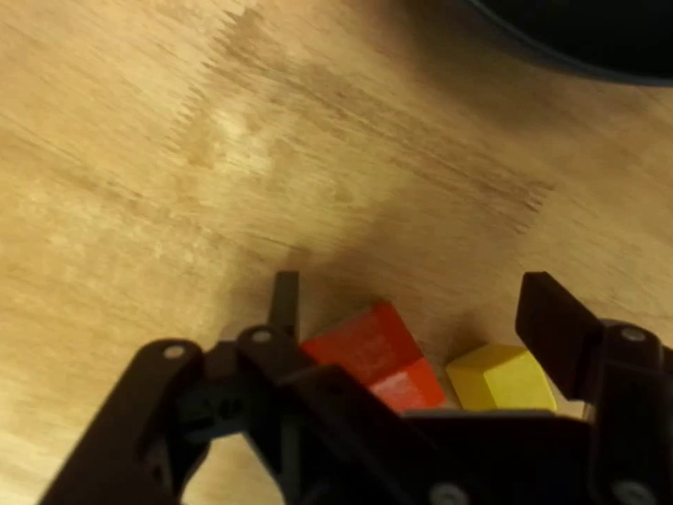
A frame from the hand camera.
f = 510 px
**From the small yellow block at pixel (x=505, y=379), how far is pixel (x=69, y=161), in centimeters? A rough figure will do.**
18

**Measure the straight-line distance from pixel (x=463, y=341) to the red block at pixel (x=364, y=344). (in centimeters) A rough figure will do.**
5

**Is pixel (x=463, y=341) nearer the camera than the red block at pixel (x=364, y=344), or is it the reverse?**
red block at pixel (x=364, y=344)

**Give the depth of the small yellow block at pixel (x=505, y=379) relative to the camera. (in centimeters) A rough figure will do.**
18

